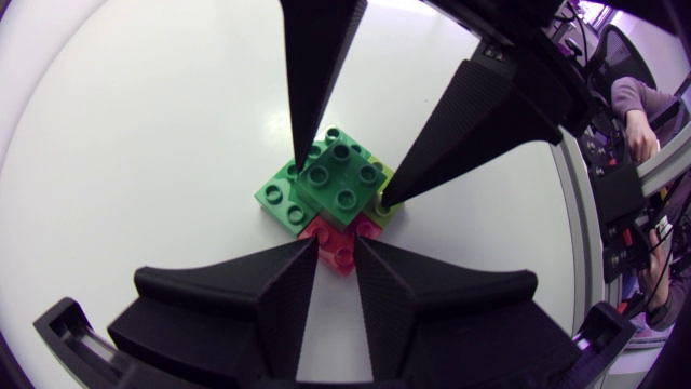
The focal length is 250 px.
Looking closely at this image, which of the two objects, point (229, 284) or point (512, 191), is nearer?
point (229, 284)

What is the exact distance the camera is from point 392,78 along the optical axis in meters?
0.195

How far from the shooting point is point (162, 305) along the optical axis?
0.139 feet

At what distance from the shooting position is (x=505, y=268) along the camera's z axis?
0.453 feet

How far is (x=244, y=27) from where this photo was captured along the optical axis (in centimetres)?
21.0

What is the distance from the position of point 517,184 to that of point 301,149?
0.608 feet

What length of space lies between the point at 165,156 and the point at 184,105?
46mm

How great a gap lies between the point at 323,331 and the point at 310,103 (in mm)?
115

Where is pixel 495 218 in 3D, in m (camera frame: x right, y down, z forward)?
(0.120, 0.032, 0.152)

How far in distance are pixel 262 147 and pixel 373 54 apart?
0.134 metres

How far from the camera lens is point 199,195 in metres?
0.139

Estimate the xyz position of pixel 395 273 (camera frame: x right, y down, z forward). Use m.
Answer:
(0.017, 0.027, 0.062)

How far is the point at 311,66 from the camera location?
68mm

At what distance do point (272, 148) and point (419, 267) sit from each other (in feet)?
0.395

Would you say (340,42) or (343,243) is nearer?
(340,42)

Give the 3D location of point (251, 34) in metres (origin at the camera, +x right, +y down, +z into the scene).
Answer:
(-0.083, -0.141, 0.206)

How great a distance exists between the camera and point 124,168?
0.138m

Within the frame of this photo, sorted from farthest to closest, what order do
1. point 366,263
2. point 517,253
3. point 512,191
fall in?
point 512,191 → point 517,253 → point 366,263

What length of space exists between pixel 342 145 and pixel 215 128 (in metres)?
0.101

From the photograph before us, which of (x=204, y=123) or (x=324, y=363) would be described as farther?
(x=204, y=123)

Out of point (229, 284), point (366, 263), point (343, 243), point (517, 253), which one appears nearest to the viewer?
point (229, 284)

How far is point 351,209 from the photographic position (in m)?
0.106

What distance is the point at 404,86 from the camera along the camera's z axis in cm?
19.2
